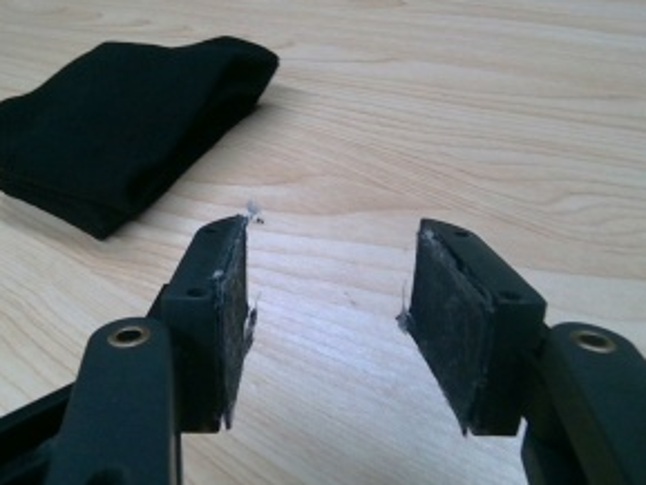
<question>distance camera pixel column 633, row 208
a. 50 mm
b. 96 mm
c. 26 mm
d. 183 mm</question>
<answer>d. 183 mm</answer>
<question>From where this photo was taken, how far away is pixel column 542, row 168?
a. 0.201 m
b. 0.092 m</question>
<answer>a. 0.201 m</answer>
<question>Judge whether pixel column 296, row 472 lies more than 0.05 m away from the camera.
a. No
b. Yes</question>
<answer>b. Yes</answer>
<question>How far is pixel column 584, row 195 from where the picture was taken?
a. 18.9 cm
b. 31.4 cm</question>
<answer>a. 18.9 cm</answer>
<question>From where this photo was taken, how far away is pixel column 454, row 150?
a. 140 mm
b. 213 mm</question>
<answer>b. 213 mm</answer>
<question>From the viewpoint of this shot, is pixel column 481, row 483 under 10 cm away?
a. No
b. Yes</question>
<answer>a. No</answer>
